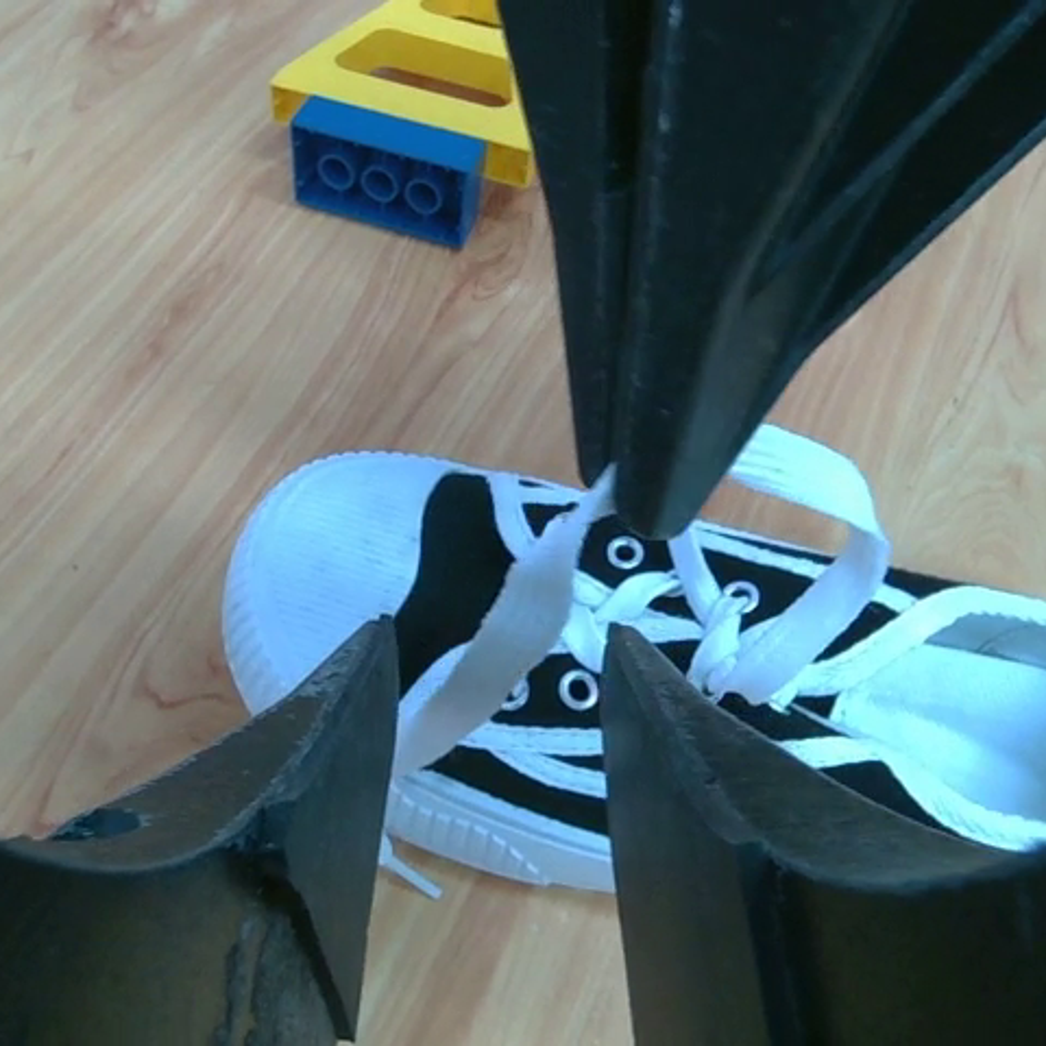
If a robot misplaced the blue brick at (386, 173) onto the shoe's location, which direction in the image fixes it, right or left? left
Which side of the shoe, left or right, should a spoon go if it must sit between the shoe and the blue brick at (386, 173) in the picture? left
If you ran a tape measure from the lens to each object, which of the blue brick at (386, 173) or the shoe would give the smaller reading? the shoe
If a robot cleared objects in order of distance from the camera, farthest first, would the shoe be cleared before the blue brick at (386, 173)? no
